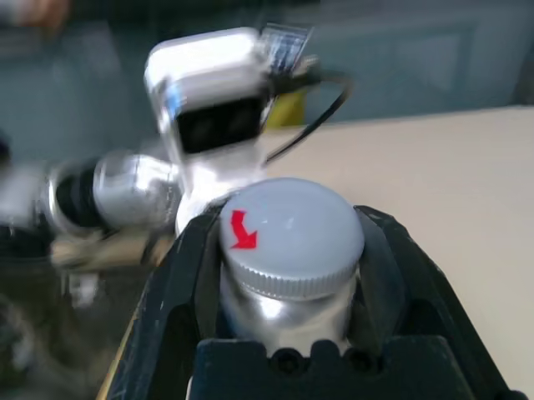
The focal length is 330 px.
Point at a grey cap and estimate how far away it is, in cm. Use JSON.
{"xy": [292, 235], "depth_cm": 10.8}
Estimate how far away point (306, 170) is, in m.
0.54
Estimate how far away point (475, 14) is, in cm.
114.3
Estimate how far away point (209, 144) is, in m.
0.17
